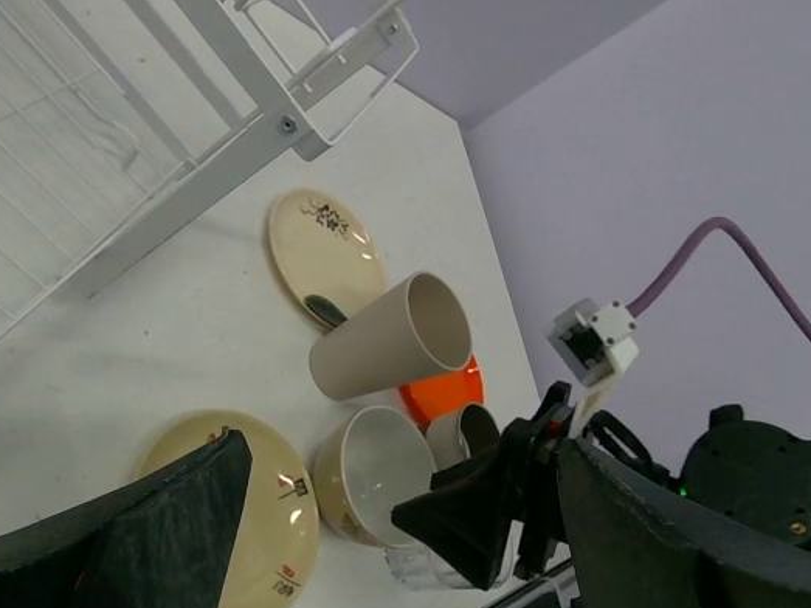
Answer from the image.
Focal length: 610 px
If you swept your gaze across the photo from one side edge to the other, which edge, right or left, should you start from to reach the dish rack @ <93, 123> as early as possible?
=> left
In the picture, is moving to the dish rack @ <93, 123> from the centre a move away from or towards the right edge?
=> away from
